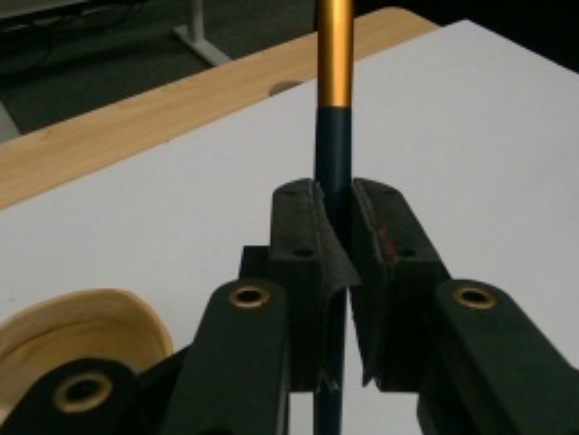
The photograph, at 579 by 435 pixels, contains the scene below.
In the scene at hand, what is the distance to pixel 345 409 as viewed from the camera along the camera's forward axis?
9.86 inches

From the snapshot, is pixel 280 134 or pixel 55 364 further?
pixel 280 134

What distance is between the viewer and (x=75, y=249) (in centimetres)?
30.5

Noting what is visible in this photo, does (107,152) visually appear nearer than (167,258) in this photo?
No

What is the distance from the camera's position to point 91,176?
0.351 meters

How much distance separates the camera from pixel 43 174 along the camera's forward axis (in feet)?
1.237

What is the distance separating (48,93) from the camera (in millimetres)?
1539

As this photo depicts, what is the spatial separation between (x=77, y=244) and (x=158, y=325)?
0.491 feet

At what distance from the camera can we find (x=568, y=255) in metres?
0.329

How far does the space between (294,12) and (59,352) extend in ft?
6.829

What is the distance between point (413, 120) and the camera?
42.1cm

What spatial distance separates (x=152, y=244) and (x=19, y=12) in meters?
1.445

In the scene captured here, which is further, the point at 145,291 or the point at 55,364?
the point at 145,291

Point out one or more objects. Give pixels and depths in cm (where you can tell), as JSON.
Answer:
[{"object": "stick", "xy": [336, 39]}, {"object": "tan holder", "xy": [73, 327], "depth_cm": 20.6}]

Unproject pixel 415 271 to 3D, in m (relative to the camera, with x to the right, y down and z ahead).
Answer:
(0.019, 0.008, 0.076)

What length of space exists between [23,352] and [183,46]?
70.34 inches

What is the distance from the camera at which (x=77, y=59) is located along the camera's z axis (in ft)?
5.546

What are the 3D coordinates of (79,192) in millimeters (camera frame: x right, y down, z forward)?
(-147, -17, 338)
